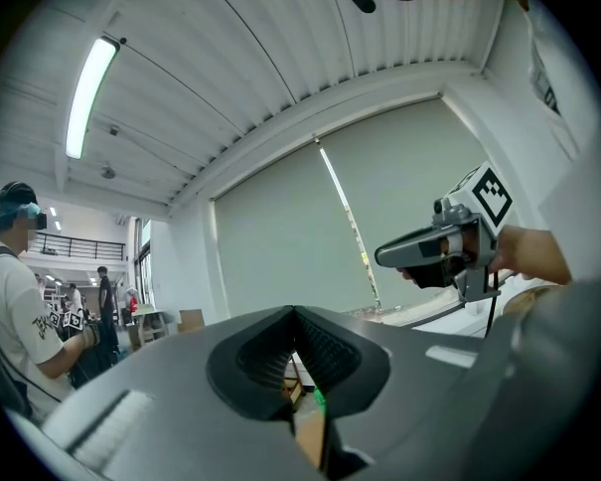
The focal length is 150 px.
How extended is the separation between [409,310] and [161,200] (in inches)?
153.74

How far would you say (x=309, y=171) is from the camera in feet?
5.028

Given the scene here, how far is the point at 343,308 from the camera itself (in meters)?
1.297

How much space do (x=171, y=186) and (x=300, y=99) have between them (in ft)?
7.460

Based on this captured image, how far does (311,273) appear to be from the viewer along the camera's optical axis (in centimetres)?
143.9

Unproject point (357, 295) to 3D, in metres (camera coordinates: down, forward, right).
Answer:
(0.496, 1.263, 0.508)

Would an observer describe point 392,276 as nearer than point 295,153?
Yes

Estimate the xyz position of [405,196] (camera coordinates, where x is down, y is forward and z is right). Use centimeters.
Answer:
(-39.5, 117.3, 95.8)

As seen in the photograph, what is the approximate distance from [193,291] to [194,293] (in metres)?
0.034

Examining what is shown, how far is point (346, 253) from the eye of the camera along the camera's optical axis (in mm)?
1333

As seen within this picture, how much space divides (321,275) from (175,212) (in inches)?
108.01

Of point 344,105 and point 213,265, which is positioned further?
point 213,265

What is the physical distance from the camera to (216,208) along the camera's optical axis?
2060 millimetres

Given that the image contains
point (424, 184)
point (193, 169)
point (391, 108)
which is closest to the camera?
point (424, 184)

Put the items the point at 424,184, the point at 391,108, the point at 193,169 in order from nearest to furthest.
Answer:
the point at 424,184, the point at 391,108, the point at 193,169

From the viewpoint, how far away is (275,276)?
158.1 centimetres

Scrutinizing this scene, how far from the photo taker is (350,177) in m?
1.373

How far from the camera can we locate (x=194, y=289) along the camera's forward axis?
182.8 cm

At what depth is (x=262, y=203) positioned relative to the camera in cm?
172.6

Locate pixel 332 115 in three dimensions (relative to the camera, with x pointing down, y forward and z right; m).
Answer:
(-1.361, 1.330, 0.358)

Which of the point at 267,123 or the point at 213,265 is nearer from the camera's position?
the point at 267,123

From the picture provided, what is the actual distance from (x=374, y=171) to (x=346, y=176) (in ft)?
0.909

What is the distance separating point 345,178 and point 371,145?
1.544 ft
